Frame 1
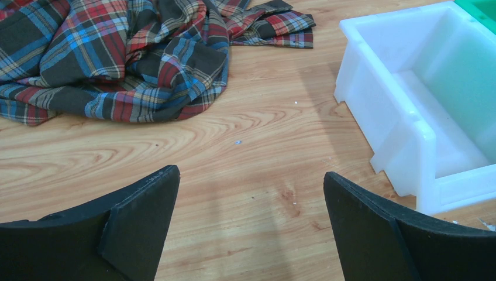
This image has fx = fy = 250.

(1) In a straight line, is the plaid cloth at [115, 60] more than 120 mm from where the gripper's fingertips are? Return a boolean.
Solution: true
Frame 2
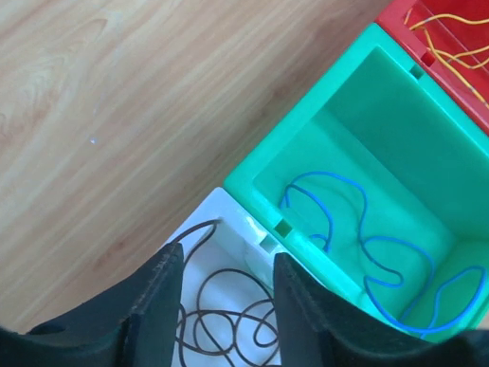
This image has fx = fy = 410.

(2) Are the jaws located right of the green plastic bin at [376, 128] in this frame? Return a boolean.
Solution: false
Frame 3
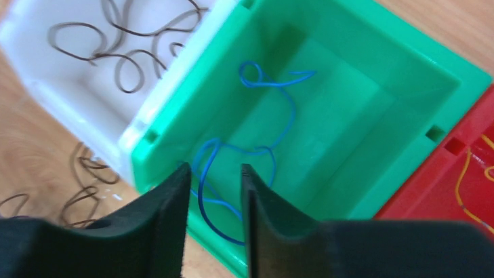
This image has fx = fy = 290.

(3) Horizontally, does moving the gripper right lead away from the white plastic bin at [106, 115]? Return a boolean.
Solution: true
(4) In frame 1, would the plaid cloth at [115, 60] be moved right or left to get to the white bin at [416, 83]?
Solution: right
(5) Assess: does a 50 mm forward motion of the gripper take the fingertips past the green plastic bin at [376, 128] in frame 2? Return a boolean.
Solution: false
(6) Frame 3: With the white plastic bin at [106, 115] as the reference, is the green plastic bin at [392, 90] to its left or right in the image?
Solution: right
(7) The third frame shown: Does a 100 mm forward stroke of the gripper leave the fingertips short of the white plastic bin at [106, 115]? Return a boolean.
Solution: false
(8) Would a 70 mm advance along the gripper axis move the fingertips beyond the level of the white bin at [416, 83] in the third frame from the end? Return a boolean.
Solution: false
